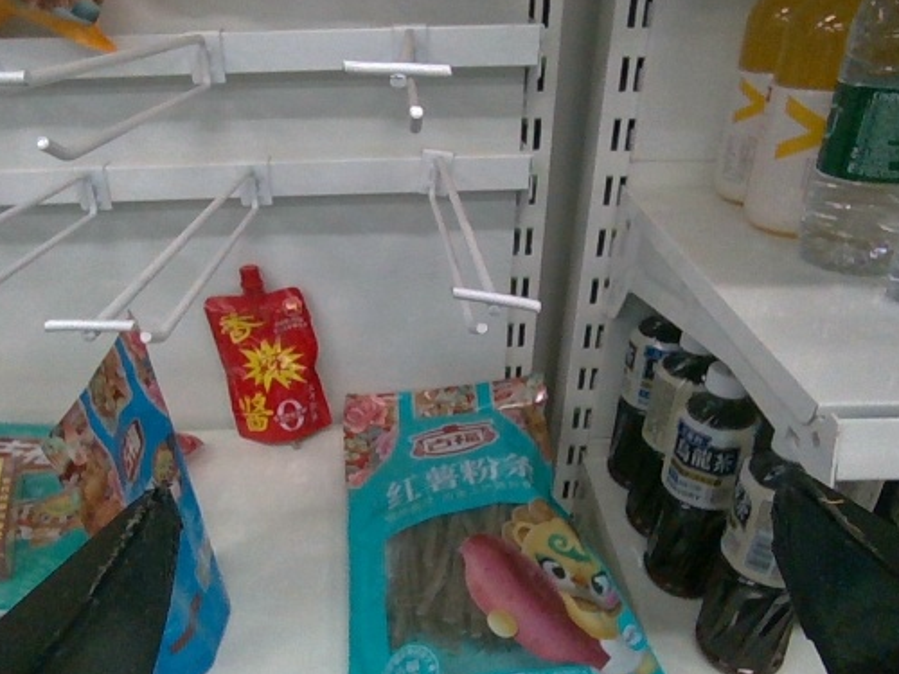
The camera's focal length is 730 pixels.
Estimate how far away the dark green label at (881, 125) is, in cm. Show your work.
Actual size ≈ 5.4 cm
Edge pixels: (877, 183), (884, 88)
Size in the image = √((884 − 877)² + (183 − 88)²) = 95 px
Distance = focal length × actual size / size in the image = 730 × 5.4 / 95 = 41.5 cm
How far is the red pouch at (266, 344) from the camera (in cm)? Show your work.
Actual size ≈ 17.7 cm
Edge pixels: (245, 267), (292, 440)
Size in the image = √((292 − 245)² + (440 − 267)²) = 179 px
Distance = focal length × actual size / size in the image = 730 × 17.7 / 179 = 72.2 cm
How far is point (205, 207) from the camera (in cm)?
62.5
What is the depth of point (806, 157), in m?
0.49
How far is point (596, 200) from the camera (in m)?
0.65
